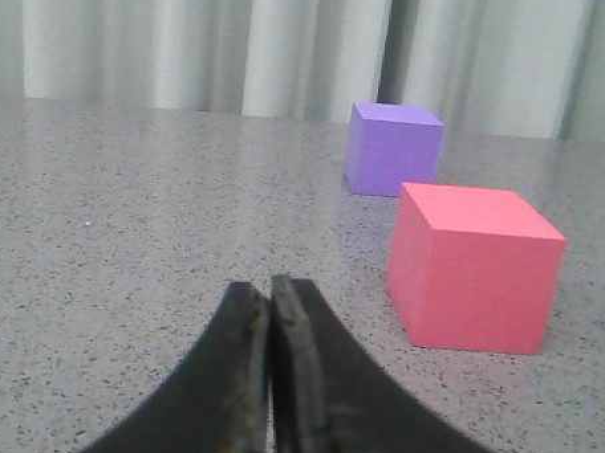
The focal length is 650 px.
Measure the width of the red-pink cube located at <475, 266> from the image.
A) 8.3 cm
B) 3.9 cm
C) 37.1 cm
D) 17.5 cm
A
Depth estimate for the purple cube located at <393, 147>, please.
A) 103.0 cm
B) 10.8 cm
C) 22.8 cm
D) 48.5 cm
D
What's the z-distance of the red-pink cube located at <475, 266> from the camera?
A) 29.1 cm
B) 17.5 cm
A
